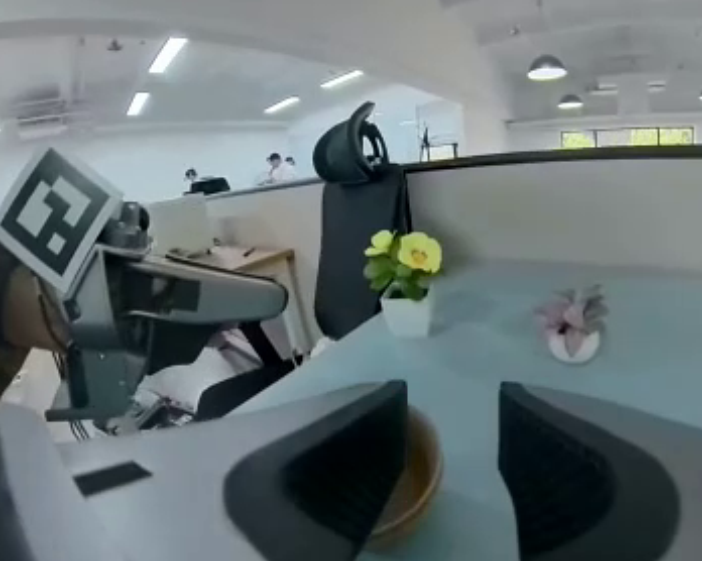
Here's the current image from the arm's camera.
how far away is the bowl @ column 418, row 481 from the camera in this shot
0.7 ft

I'd like the distance from the camera to the spot at column 471, row 297.
1.7 ft

Estimate how far from the lens the spot at column 448, row 9 is.
10.1 ft

Give me the depth of the spot at column 422, row 3.
9.5 ft

Camera-to-spot at column 420, row 257 range?
1.3 ft

I need to know which is nearer the camera, the spot at column 456, row 180 or the spot at column 454, row 71.
the spot at column 456, row 180

If I'm looking through this camera, how far away is the spot at column 672, row 67?
7.2 ft

